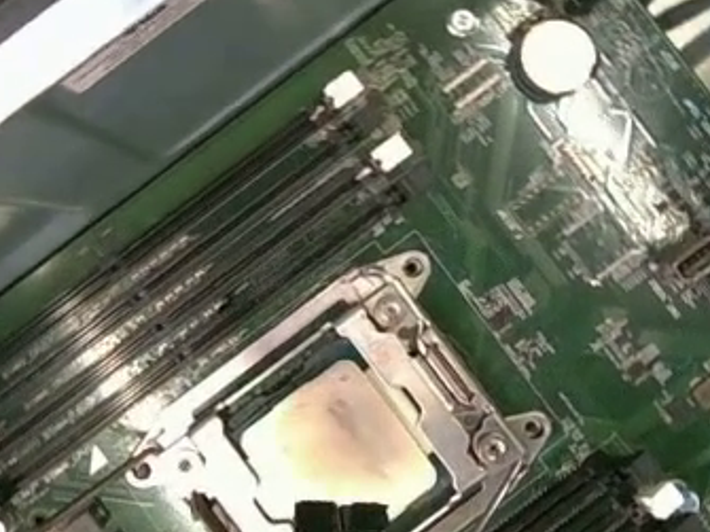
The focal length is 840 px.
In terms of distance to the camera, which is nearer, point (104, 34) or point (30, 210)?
point (104, 34)

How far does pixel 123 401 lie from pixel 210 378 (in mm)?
25

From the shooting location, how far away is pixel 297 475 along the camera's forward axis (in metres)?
0.229

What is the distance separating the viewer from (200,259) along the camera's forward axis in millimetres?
230

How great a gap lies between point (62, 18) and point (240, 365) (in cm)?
15.9

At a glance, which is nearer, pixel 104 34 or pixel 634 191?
pixel 104 34

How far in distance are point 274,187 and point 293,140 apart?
14 millimetres

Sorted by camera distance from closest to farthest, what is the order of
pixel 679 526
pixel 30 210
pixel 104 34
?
pixel 104 34 → pixel 30 210 → pixel 679 526

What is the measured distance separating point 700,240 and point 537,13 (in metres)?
0.075

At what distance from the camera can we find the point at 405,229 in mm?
235

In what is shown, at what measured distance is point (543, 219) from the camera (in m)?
0.238

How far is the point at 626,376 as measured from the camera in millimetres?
242

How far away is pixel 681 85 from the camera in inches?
9.43

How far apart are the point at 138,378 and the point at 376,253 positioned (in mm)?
74

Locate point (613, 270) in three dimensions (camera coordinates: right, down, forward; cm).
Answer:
(7.1, 0.1, 24.0)

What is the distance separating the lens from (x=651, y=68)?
0.783ft

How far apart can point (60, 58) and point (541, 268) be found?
177 mm

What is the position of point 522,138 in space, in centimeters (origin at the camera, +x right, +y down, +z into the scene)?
(4.6, -3.6, 23.7)

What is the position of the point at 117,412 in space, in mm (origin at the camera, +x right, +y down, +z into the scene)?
(-66, 40, 231)

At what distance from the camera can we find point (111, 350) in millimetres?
230

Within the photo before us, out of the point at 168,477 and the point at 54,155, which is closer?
the point at 54,155

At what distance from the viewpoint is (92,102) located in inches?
5.31

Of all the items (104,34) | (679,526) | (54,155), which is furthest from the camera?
(679,526)
